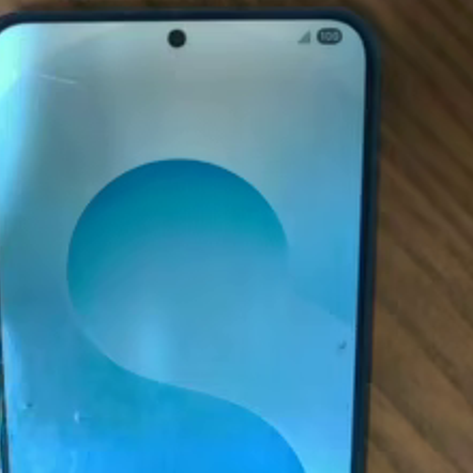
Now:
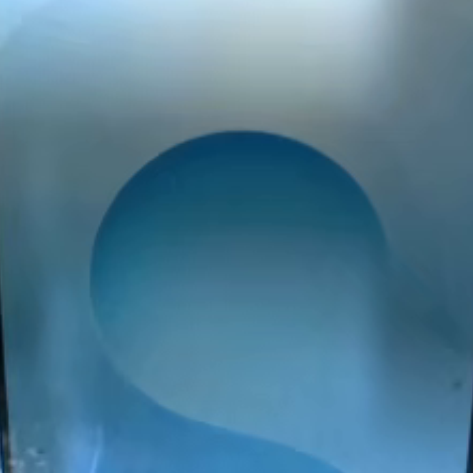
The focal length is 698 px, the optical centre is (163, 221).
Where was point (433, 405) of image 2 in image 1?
[325, 363]
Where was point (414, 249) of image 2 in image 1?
[306, 245]
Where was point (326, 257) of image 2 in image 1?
[242, 252]
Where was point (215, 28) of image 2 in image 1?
[157, 85]
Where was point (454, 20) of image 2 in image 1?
[329, 79]
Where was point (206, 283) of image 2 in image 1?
[154, 272]
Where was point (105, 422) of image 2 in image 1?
[79, 381]
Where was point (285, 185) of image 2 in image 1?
[211, 198]
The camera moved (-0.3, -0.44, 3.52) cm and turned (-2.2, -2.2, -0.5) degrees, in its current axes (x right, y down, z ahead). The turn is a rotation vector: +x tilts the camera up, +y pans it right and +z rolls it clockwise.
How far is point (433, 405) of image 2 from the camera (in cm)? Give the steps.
Same point in image 1: (325, 363)
Lens distortion: small
Corrected for the turn = (325, 363) rotated by (2.2, 2.2, 0.5) degrees = (351, 338)
Disparity in x = 351 − 433 = -82 px
Pixels from centre = 351 − 163 = 188 px
Depth = (focal length × move right − pixels from centre × move ahead) / disparity = (698 × (-0.3) − 188 × 3.52) / (-82) = (-209.4 − 661.76) / (-82) = -871.16 / (-82) = 10.6 cm
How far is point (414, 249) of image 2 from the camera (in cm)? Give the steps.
Same point in image 1: (306, 245)
Lens distortion: small
Corrected for the turn = (306, 245) rotated by (2.2, 2.2, 0.5) degrees = (334, 220)
Disparity in x = 334 − 414 = -80 px
Pixels from centre = 334 − 163 = 171 px
Depth = (focal length × move right − pixels from centre × move ahead) / disparity = (698 × (-0.3) − 171 × 3.52) / (-80) = (-209.4 − 601.92) / (-80) = -811.32 / (-80) = 10.1 cm
